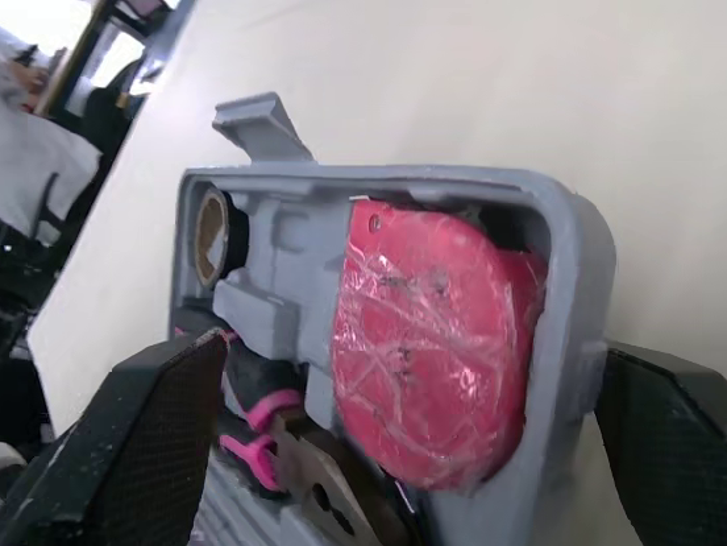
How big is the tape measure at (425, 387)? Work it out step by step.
Physical span ≈ 5.3 cm
Edge pixels: (411, 484), (453, 215)
Apparent span = √((453 − 411)² + (484 − 215)²) = 272 px
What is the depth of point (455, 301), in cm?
8.7
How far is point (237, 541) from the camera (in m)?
0.17
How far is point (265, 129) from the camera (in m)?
0.13
